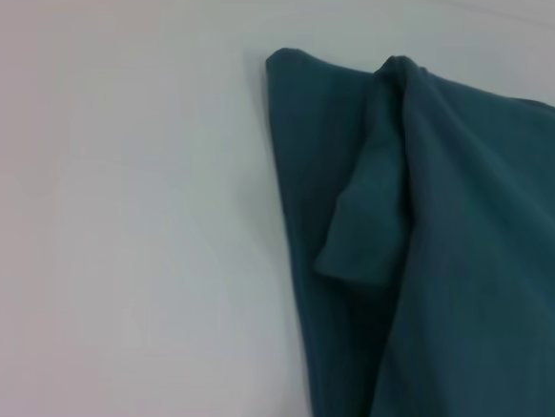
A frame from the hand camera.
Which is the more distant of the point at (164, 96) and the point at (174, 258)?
The point at (164, 96).
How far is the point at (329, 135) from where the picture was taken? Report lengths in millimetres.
~288 mm.
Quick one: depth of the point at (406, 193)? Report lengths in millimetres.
~277 mm.
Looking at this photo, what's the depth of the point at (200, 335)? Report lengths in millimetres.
~215 mm.
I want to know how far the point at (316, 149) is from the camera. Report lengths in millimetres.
~280 mm.
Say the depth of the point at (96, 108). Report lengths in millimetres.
~250 mm.
